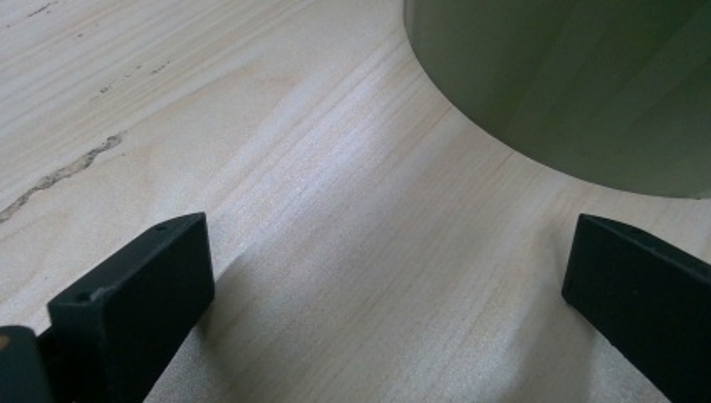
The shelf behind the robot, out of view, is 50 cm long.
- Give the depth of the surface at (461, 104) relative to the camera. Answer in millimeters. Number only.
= 121
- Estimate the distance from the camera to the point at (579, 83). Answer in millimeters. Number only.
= 86
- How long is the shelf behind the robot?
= 50 cm
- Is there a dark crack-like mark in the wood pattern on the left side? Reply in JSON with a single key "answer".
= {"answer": "yes"}
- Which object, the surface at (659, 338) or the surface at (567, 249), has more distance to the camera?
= surface at (567, 249)
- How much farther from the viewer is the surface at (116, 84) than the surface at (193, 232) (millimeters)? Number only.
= 54
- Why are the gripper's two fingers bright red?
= The gripper's fingers aren't red; they are black.
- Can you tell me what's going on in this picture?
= Two gripper fingers are held apart above a pale surface with a wood-grain pattern, with nothing between them. Part of a smooth, olive-green object with a curved edge shows in the upper right corner.
